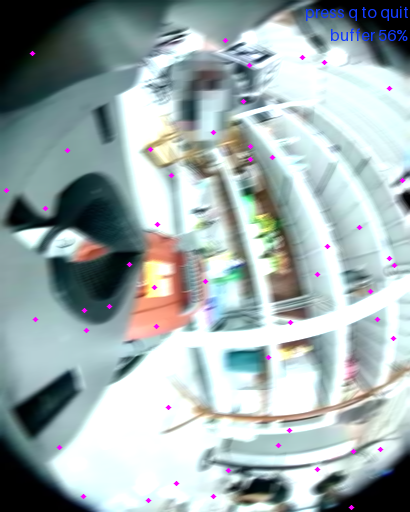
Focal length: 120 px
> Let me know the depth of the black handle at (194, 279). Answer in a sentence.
The picture puts the black handle at (194, 279) at a depth of 9.3 inches.
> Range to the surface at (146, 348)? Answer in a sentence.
The depth of the surface at (146, 348) is 8.5 inches.
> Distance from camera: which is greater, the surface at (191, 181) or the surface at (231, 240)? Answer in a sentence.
Of the surface at (191, 181) and the surface at (231, 240), the one sitting further away is the surface at (231, 240).
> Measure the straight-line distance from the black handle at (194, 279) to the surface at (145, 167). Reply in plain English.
Straight-line distance, the black handle at (194, 279) to the surface at (145, 167): 43.6 inches.
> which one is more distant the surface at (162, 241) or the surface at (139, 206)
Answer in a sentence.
In this photo, of the surface at (162, 241) and the surface at (139, 206), the more distant one is the surface at (139, 206).
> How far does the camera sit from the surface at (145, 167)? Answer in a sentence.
The z-distance from the camera to the surface at (145, 167) is 33.6 inches.
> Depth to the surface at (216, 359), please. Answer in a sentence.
From the viewpoint of this photo, the surface at (216, 359) is 30.1 inches away.
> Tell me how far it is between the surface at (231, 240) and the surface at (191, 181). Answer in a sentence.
Taking depth into account, the surface at (231, 240) and the surface at (191, 181) are 31.2 inches apart.
